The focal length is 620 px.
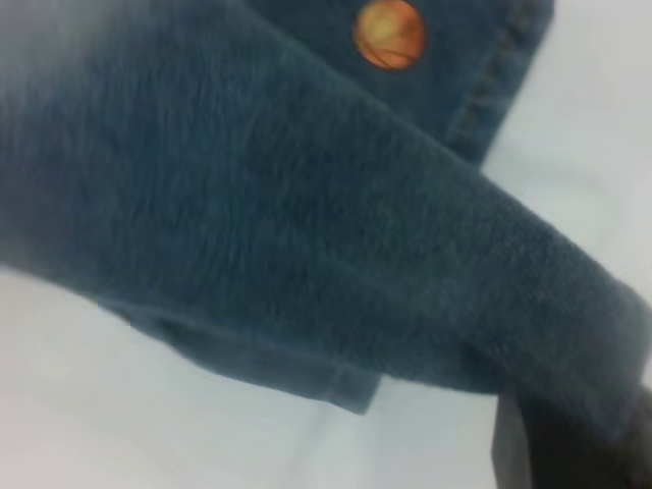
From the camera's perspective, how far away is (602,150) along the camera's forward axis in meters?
0.292

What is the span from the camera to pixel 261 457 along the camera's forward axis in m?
0.283

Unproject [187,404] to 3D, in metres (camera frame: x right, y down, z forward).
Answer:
(-0.059, 0.069, 0.278)

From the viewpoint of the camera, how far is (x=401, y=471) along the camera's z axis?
0.951ft

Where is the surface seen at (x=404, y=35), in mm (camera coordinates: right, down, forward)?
(36, -93, 268)

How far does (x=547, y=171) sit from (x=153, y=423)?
21.3 cm

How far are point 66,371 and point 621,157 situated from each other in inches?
10.64

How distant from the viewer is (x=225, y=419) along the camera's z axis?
0.918 ft

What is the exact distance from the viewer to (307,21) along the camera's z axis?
266 millimetres

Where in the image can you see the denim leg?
(307, 225)

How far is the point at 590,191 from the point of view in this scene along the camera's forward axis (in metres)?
0.292

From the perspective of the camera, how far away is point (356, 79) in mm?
267

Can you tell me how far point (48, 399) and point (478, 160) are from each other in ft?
0.708

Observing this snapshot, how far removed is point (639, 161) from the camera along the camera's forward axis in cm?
29.4

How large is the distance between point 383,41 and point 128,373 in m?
0.182
